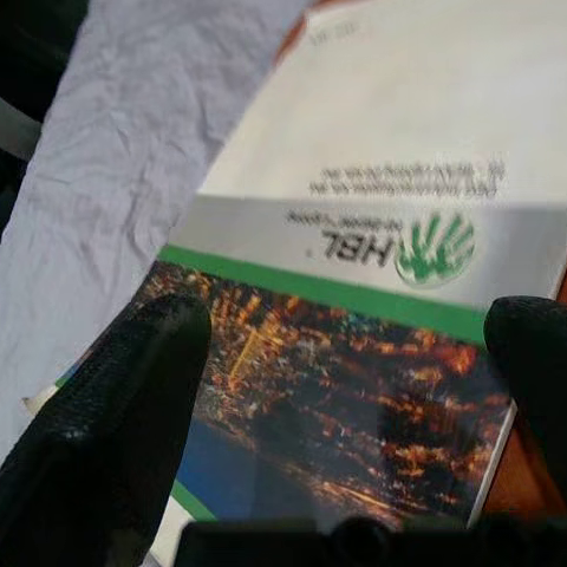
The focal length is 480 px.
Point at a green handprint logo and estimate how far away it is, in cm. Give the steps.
Location: (429, 260)
Edge pixels: (397, 267), (473, 232)
Span in pixels = √((473 − 397)² + (267 − 232)²) = 84 px
True span ≈ 2.5 cm
Depth = focal length × true span / span in pixels = 480 × 2.5 / 84 = 14.3 cm
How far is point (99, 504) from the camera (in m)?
0.061
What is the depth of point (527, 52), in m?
0.155
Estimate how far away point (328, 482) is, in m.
0.131
